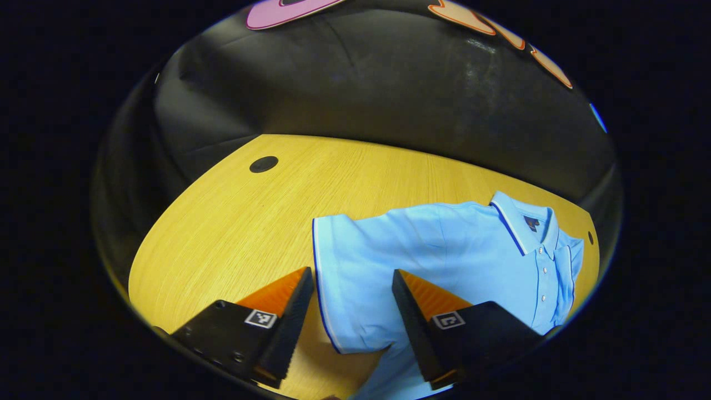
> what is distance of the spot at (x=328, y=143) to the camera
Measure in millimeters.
310
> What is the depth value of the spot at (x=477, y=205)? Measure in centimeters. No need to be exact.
19
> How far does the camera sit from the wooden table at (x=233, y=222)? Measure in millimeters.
173
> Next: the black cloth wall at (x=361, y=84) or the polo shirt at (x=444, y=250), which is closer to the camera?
polo shirt
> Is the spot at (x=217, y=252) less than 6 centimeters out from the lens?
No
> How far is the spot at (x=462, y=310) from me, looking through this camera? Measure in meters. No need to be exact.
0.07
